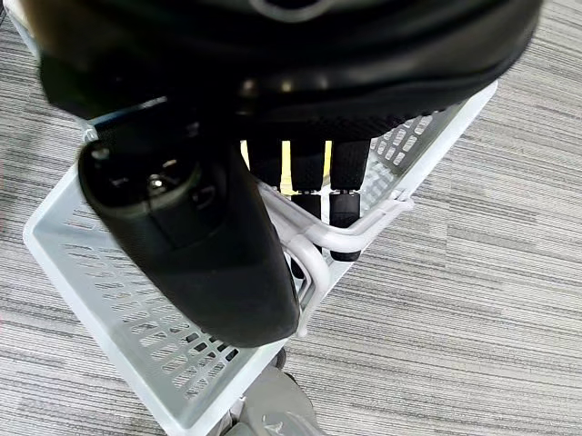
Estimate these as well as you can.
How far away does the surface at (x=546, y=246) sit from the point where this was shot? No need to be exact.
Approximately 66 cm.
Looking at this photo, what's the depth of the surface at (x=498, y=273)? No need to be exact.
Approximately 63 cm.
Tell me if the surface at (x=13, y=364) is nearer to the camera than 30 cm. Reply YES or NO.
NO.
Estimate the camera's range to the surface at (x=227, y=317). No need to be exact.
Approximately 7 cm.
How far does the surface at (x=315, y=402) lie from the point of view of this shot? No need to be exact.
Approximately 53 cm.
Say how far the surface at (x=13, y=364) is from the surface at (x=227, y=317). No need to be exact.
Approximately 71 cm.
